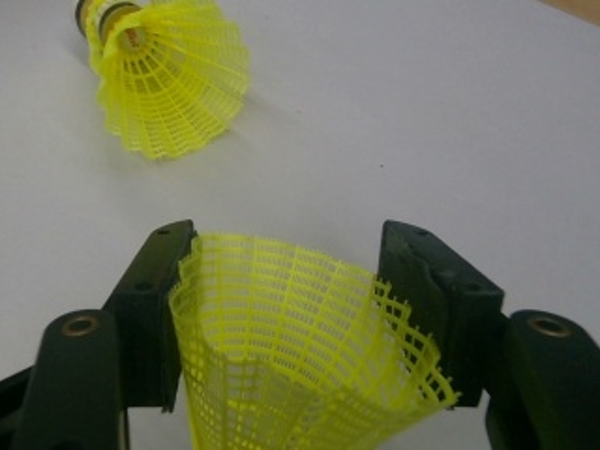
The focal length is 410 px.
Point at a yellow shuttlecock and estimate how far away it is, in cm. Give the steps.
Position in the image: (169, 51)
Edge pixels: (102, 78), (248, 78)
Size in the image = 248 - 102 = 146 px
True size ≈ 6.4 cm
Depth = focal length · true size / size in the image = 410 · 6.4 / 146 = 18.0 cm
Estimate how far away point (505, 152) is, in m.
0.193
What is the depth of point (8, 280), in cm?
15.4
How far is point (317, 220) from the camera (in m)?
0.171
